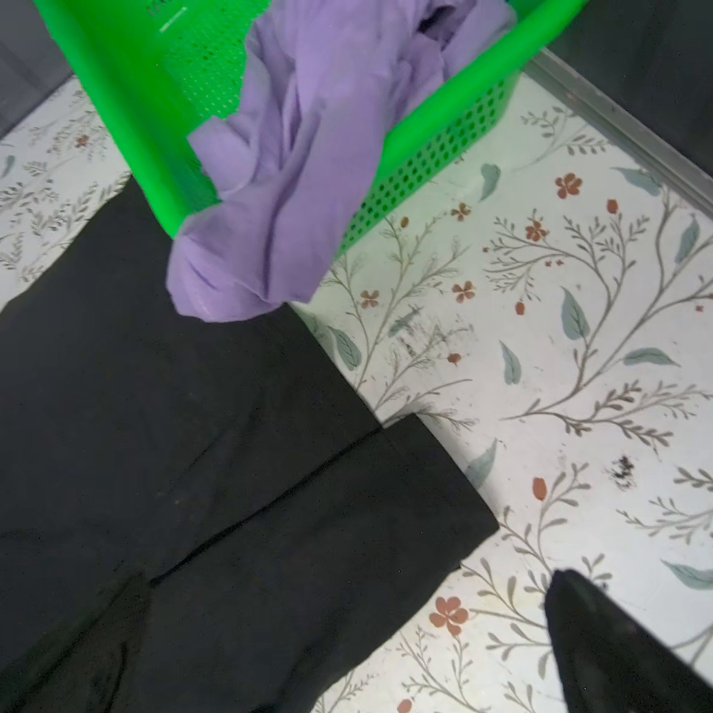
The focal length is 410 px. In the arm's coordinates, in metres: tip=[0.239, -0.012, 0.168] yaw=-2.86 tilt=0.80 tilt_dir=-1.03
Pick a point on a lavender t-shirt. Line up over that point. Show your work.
Lavender t-shirt: pixel (309, 159)
Spot straight below the gripper: (413, 532)
Offset right in the image ≈ -0.030 m
Offset up in the image ≈ 0.162 m
Image right, in the arm's axes = (cos(yaw), sin(yaw)) = (cos(-2.86), sin(-2.86)) = (-0.961, -0.278)
Image up, in the arm's axes = (-sin(yaw), cos(yaw)) = (0.278, -0.961)
Move = offset right · image right + offset up · image up = -0.030 · (-0.961, -0.278) + 0.162 · (0.278, -0.961) = (0.074, -0.147) m
Goal = tip + move = (0.239, -0.012) + (0.074, -0.147) = (0.313, -0.159) m
Distance to move = √(0.074² + (-0.147)²) = 0.165 m
Lined up already (within 0.02 m)? 0.165 ≥ 0.02, so no
